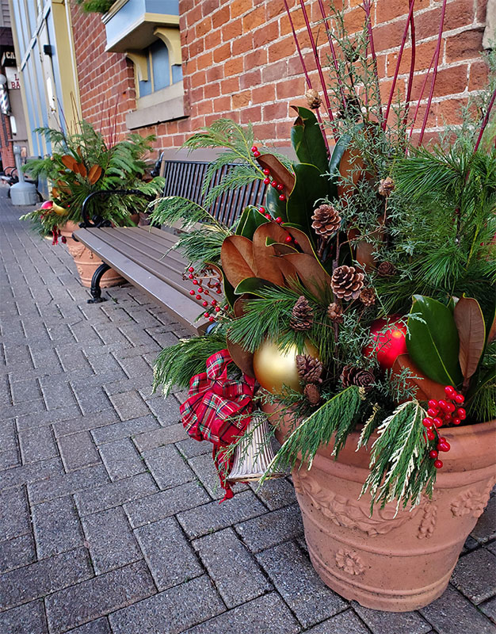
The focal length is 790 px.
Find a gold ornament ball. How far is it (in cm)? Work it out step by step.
Pixel: (279, 366)
Endpoints: (255, 375), (318, 351)
Size in pixels = √((318 − 255)² + (375 − 351)²) = 67 px
True size ≈ 11.5 cm
Depth = focal length × true size / size in pixels = 790 × 11.5 / 67 = 135.6 cm
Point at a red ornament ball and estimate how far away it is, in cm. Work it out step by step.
Pixel: (387, 341)
Endpoints: (382, 368), (391, 316)
Size in pixels = √((391 − 382)² + (368 − 316)²) = 53 px
True size ≈ 8.6 cm
Depth = focal length × true size / size in pixels = 790 × 8.6 / 53 = 128.2 cm
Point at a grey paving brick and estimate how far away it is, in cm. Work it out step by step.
Pixel: (220, 514)
Endpoints: (181, 525), (260, 502)
Size in pixels = √((260 − 181)² + (525 − 502)²) = 82 px
True size ≈ 17.6 cm
Depth = focal length × true size / size in pixels = 790 × 17.6 / 82 = 169.6 cm
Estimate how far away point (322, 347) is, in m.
1.342
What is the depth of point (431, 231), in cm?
126.7
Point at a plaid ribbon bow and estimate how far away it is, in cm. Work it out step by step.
Pixel: (217, 410)
Endpoints: (219, 351), (222, 500)
Size in pixels = √((222 − 219)² + (500 − 351)²) = 149 px
True size ≈ 28.1 cm
Depth = focal length × true size / size in pixels = 790 × 28.1 / 149 = 149.0 cm
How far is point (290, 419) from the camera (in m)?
1.340
